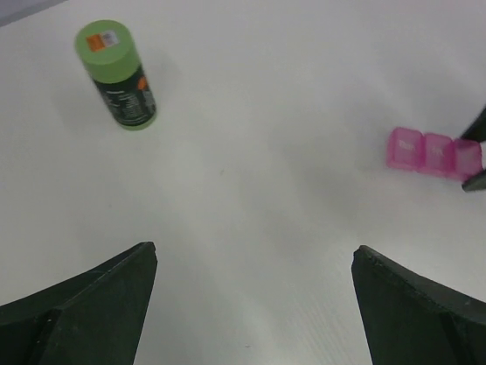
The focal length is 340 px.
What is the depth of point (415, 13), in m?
0.46
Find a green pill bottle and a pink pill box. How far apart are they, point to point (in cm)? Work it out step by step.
Green pill bottle: pixel (106, 48), depth ≈ 28.9 cm
Pink pill box: pixel (430, 153), depth ≈ 32.0 cm
Difference in the image plane ≈ 30.5 cm
Depth difference = 32.0 − 28.9 = 3.1 cm
Straight-line distance = √(difference in the image plane² + depth difference²) = √(30.5² + 3.1²) = 30.7 cm
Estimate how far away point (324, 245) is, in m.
0.35
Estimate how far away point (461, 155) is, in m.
0.32
